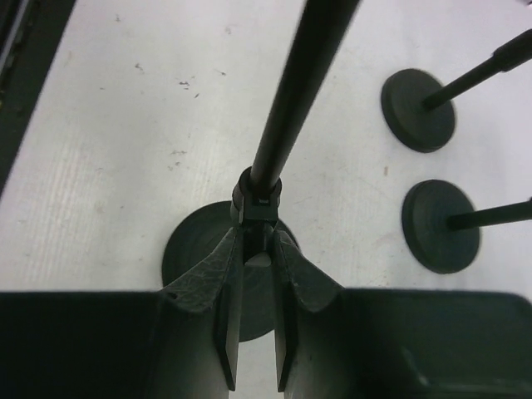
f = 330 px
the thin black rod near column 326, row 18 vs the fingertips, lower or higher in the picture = higher
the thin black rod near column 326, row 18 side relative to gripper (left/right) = right
